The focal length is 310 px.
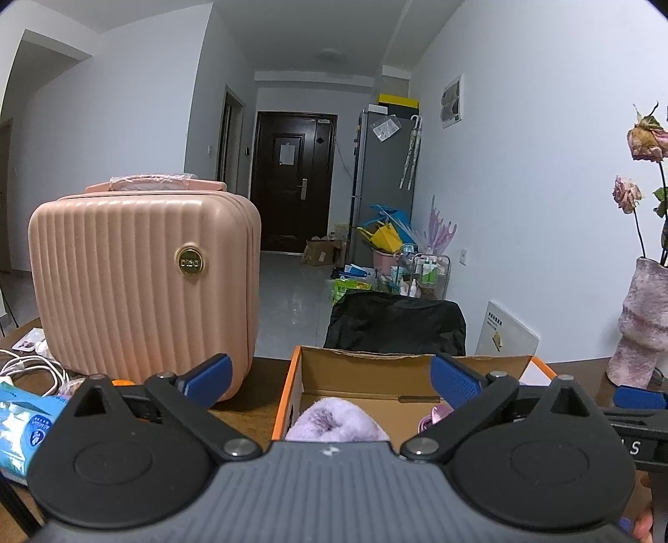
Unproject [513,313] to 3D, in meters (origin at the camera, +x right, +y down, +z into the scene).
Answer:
(0.756, 0.141, 1.145)

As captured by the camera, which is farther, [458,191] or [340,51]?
[340,51]

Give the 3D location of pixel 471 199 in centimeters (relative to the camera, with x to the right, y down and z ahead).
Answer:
(78.5, -45.2, 160.0)

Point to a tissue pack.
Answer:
[25,422]

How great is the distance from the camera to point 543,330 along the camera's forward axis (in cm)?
93.8

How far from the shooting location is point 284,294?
3.010 metres

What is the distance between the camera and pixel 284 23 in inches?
90.23

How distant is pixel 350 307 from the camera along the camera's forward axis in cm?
111.8

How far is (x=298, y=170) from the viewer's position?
14.246 feet

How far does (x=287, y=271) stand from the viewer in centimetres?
378.6

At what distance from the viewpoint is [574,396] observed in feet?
0.240

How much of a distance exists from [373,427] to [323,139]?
14.995 feet

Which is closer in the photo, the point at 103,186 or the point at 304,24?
the point at 103,186

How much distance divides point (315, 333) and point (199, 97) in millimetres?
2203

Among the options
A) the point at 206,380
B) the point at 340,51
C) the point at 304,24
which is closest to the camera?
the point at 206,380

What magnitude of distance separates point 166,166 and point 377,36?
2.402 m

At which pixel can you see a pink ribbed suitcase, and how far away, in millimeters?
(142,288), 271 millimeters

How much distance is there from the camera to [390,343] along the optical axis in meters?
1.101

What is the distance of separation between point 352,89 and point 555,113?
147.41 inches
